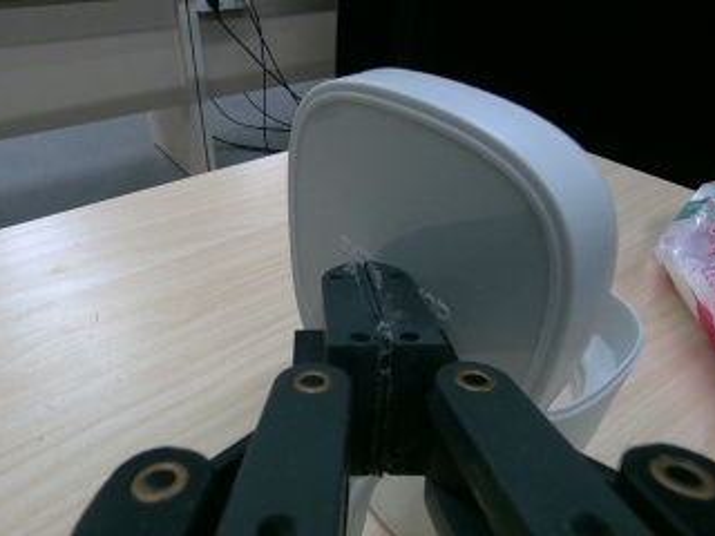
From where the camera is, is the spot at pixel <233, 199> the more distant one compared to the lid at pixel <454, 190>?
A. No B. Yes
B.
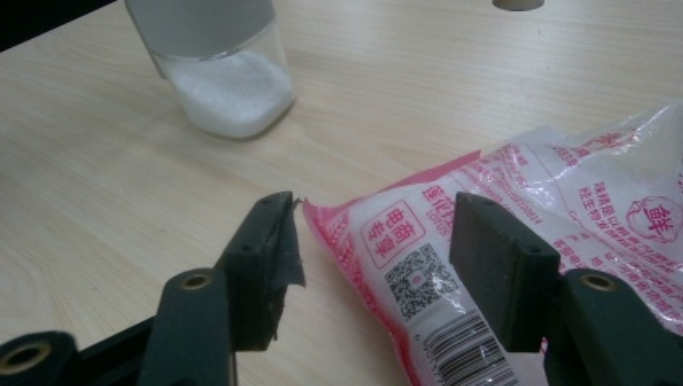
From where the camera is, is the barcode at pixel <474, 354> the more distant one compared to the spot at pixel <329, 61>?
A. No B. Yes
A.
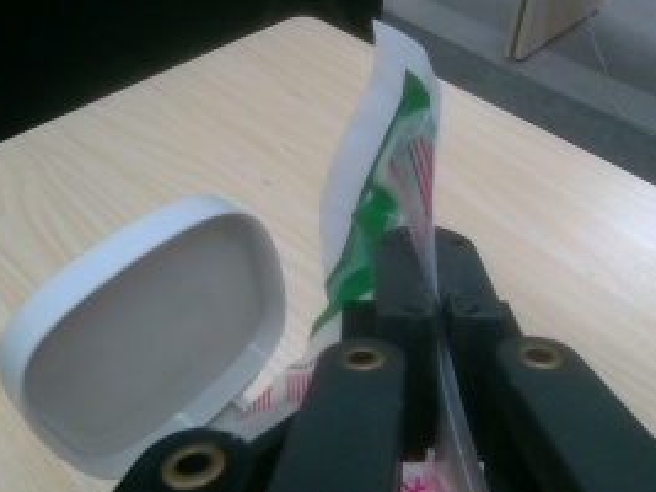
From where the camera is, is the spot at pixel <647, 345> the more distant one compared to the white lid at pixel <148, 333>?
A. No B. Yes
B.
